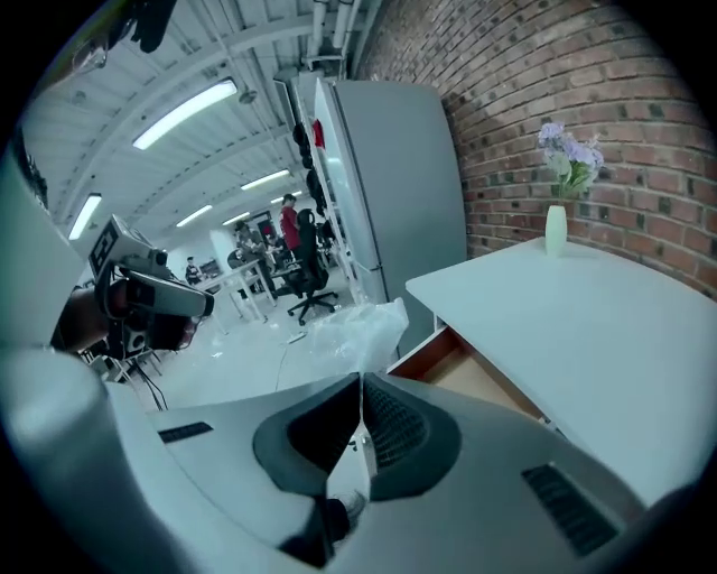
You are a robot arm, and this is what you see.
The nearer to the camera, of point (327, 132) and the drawer near (472, 377), is the drawer near (472, 377).
The nearer to the camera, of point (434, 164) and point (234, 153), is point (434, 164).
The nearer to the camera, of point (254, 255) and point (439, 225), is point (439, 225).
Going straight from the drawer near (472, 377) to point (439, 225) covers 0.670 m.
Measured from the camera, point (439, 193) is 0.694 m away.
The picture puts point (485, 230) at a depth of 0.735 m.
Taking depth into account, point (485, 230) and point (234, 153) are 3.843 m apart.
